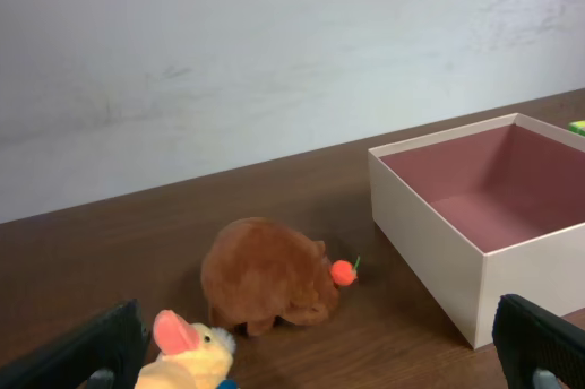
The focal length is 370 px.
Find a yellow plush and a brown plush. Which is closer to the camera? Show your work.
Yellow plush: pixel (190, 366), depth ≈ 23.9 cm
Brown plush: pixel (266, 266), depth ≈ 28.3 cm
Depths: 23.9 < 28.3
Answer: yellow plush
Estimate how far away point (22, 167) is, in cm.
52.7
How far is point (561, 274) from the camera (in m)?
0.268
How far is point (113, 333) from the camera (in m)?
0.080
